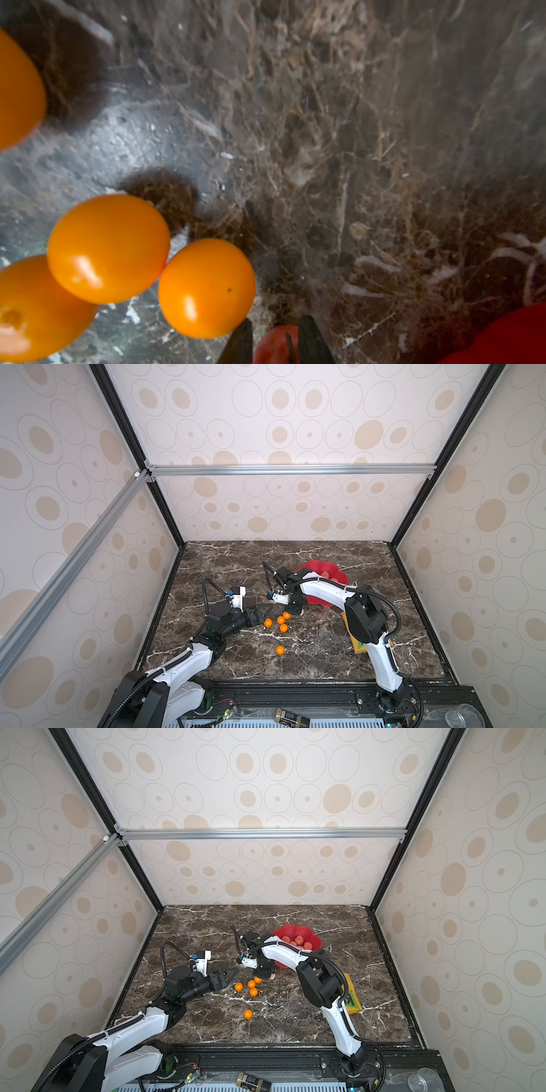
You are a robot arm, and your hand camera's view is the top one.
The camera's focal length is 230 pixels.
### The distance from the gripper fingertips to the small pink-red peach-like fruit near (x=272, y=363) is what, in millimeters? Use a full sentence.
The straight-line distance between the gripper tips and the small pink-red peach-like fruit near (x=272, y=363) is 11 mm.

